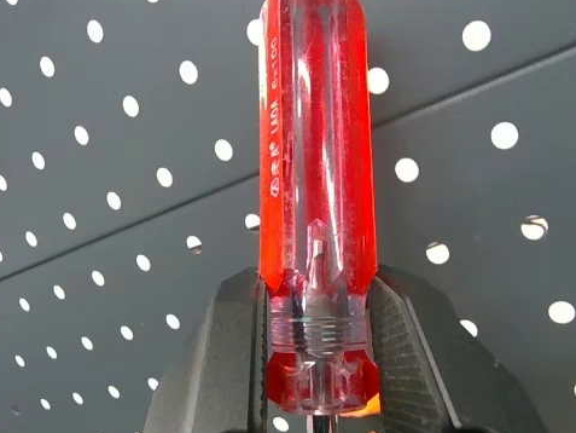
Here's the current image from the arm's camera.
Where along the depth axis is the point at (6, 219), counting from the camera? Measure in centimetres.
The point at (6, 219) sits about 18.6 centimetres away.
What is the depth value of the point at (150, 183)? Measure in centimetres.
I'd estimate 16.0 centimetres.
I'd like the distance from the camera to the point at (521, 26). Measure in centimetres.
11.1 centimetres or so.
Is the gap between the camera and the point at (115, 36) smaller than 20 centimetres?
Yes.
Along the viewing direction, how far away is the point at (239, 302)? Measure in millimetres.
79 millimetres.
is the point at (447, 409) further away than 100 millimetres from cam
No.
